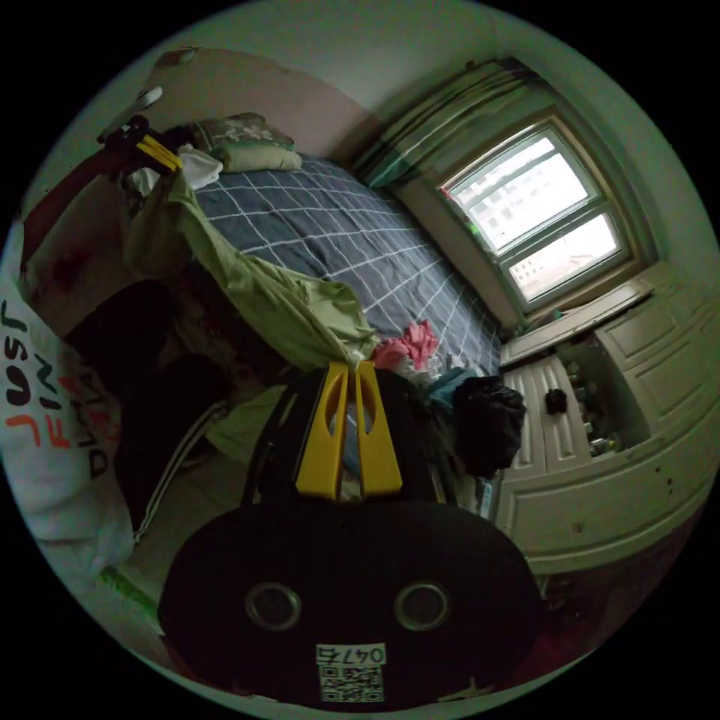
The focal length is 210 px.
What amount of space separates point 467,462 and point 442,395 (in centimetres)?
27.7

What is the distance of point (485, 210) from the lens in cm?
191.4

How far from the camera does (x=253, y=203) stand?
76.1 centimetres

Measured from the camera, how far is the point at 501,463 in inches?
23.48

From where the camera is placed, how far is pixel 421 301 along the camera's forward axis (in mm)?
1425

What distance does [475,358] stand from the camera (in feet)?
5.443

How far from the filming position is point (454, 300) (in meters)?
1.910

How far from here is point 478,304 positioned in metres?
2.302

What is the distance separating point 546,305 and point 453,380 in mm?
2475

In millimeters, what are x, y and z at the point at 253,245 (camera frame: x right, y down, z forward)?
(-427, -474, 694)

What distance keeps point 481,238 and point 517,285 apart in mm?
729

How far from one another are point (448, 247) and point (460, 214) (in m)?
0.435

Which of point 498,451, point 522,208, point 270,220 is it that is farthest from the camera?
point 522,208

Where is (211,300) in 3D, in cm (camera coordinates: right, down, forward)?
(-45.0, -19.5, 51.8)

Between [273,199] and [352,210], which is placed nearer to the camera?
[273,199]

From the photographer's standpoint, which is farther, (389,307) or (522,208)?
(522,208)

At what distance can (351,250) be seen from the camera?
110.3cm

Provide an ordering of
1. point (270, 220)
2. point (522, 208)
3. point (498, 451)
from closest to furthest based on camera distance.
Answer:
1. point (498, 451)
2. point (270, 220)
3. point (522, 208)

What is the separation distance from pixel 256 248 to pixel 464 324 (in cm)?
177.4

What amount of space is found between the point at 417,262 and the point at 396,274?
19.19 inches

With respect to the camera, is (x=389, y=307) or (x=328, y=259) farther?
(x=389, y=307)

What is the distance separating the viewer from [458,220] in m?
1.899

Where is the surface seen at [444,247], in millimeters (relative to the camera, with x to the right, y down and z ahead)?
(974, -1387, 2157)
